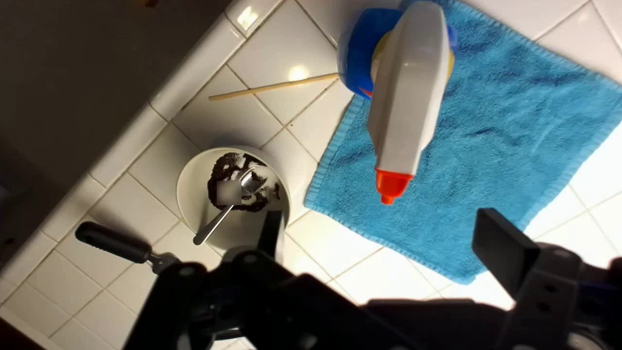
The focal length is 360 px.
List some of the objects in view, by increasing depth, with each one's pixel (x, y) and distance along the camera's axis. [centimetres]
- white spray bottle: [412, 64]; 15.6 cm
- blue towel: [517, 119]; 42.1 cm
- metal spoon: [206, 231]; 46.4 cm
- white bowl: [238, 228]; 50.3 cm
- black handled utensil: [133, 249]; 54.2 cm

